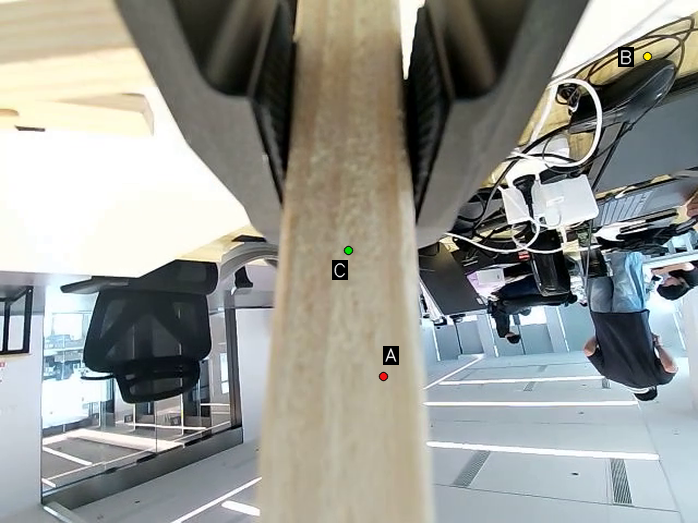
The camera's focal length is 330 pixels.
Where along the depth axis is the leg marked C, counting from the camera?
around 2.2 inches
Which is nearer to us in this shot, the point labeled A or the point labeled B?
the point labeled A
